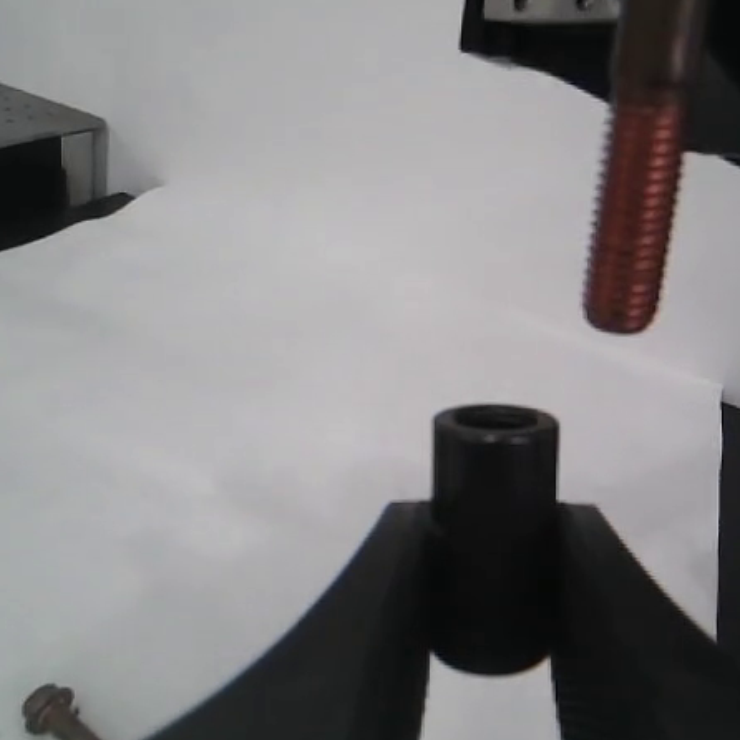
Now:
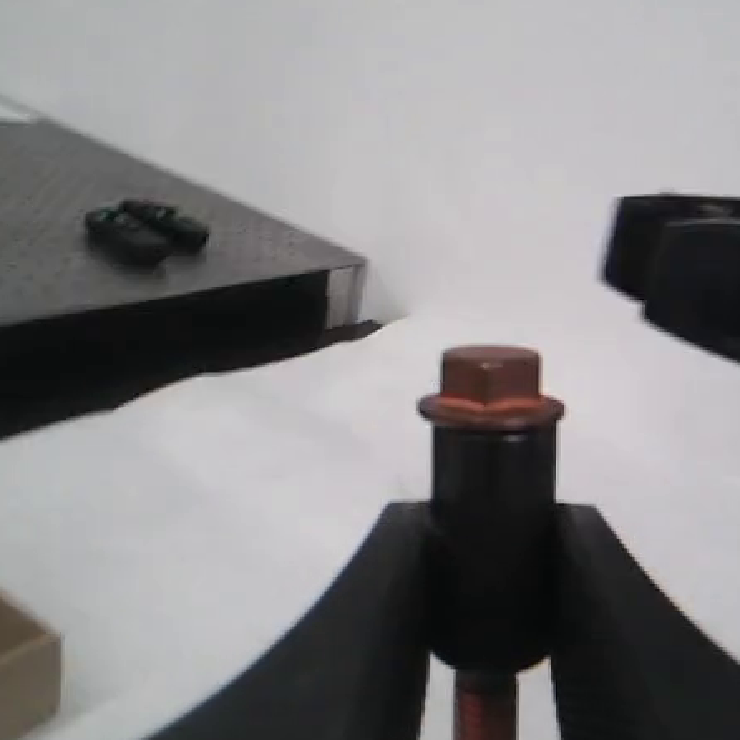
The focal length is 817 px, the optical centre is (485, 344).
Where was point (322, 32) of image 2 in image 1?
out of view
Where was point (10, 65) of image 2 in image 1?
out of view
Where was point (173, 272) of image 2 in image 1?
out of view
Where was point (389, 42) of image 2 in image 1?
out of view
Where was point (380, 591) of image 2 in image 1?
on the gripper
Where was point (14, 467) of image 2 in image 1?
out of view
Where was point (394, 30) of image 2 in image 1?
out of view
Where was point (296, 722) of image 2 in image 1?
on the gripper
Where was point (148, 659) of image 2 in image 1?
out of view
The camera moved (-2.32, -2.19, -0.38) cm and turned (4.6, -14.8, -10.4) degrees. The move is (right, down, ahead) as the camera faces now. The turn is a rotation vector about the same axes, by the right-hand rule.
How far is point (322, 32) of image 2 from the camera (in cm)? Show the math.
Match in image 1: out of view, so can't triangulate
Estimated depth ≈ 83.4 cm
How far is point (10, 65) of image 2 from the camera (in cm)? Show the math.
Match in image 1: out of view, so can't triangulate
Estimated depth ≈ 109.3 cm
